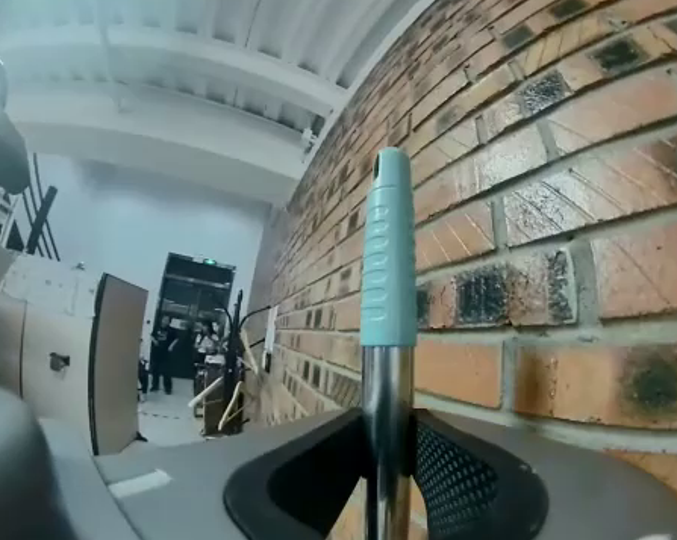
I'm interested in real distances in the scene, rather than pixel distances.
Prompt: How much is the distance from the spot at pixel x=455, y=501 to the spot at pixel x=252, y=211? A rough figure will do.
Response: The direct distance between the spot at pixel x=455, y=501 and the spot at pixel x=252, y=211 works out to 7.4 m.

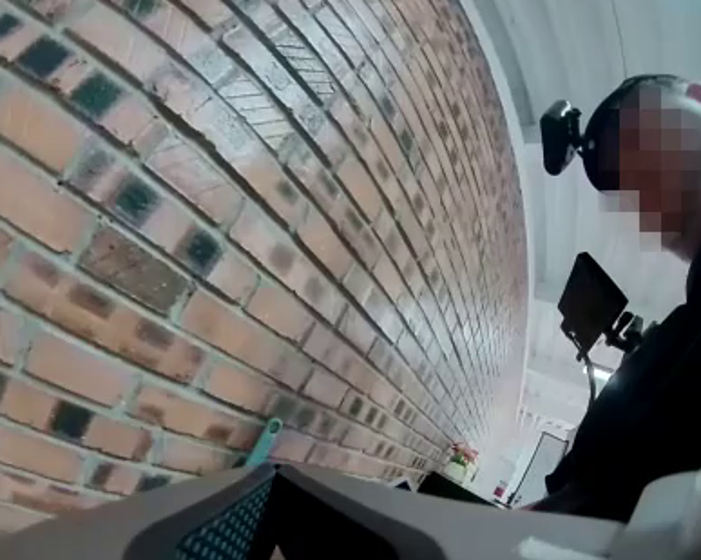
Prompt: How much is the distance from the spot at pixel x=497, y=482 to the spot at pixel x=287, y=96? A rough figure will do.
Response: The direct distance between the spot at pixel x=497, y=482 and the spot at pixel x=287, y=96 works out to 2.3 m.

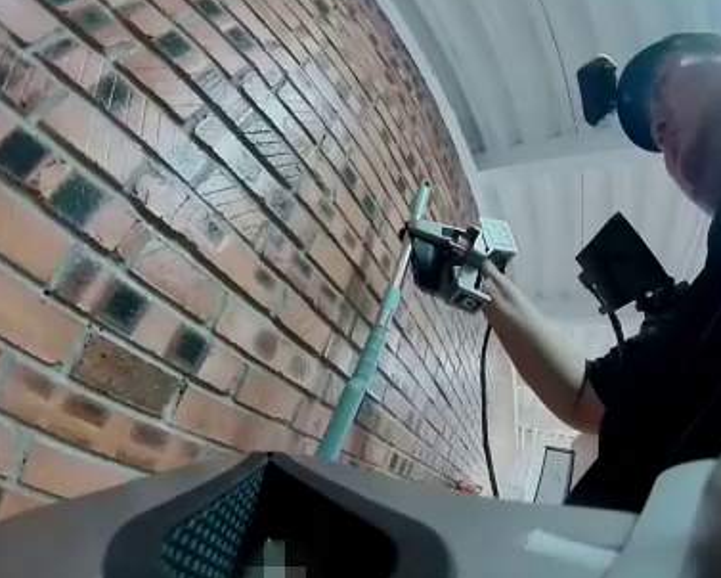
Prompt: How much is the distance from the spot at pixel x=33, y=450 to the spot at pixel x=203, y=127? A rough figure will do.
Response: The direct distance between the spot at pixel x=33, y=450 and the spot at pixel x=203, y=127 works out to 0.4 m.

